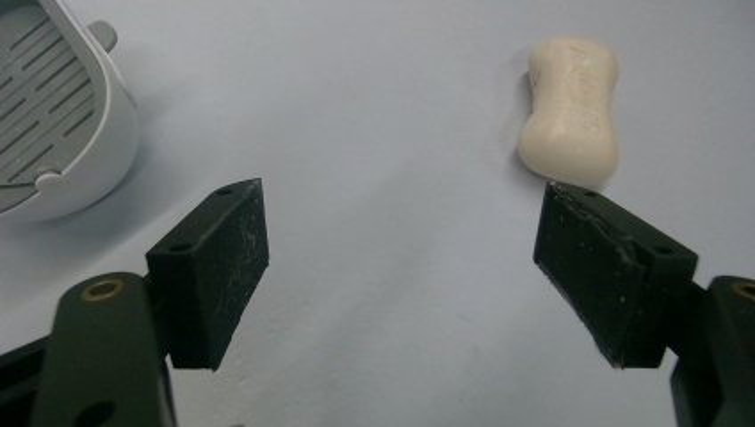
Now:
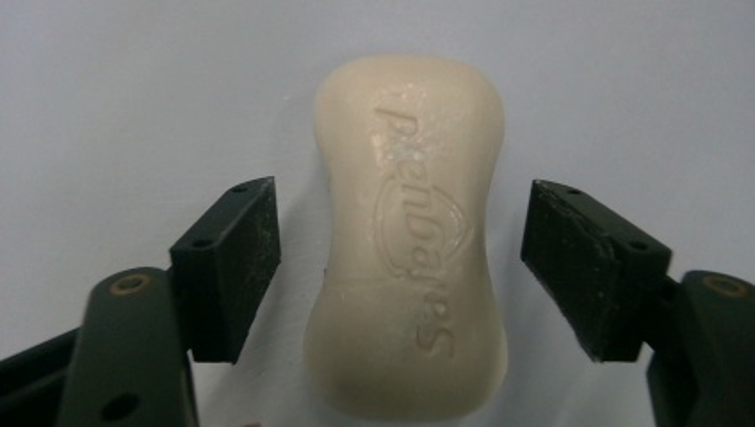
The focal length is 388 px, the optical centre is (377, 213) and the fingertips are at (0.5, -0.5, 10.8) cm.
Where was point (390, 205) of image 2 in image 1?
[573, 78]
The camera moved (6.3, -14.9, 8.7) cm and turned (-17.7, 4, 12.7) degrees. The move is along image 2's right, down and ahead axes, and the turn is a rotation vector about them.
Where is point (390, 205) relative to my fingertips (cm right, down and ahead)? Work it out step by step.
Match in image 1: (573, 78)
Lens distortion: small
With the camera's turn undone = (573, 78) rotated by (17.7, -4, -12.7) degrees = (521, -117)
Parallax in y = -117 - 205 = -322 px
Pixels from centre = -117 - 213 = -330 px
Depth = (focal length * move down - pixels from centre * move ahead) / parallax = (388 * (-14.9) - (-330) * 8.7) / (-322) = (-5781.2 - (-2871)) / (-322) = -2910.2 / (-322) = 9.0 cm
Right of the camera = (x - centre x) * depth / focal length = (390 - 377) * 9.0 / 388 = 0.3 cm
Down from the camera = (y - centre y) * depth / focal length = (205 - 213) * 9.0 / 388 = -0.2 cm
From the fingertips = (right, down, depth) - fingertips = (0.3, -0.2, 9.0) - (0.5, -0.5, 10.8) = (-0.2, 0.3, -1.8) cm
Would the fingertips close on that exact spot? yes
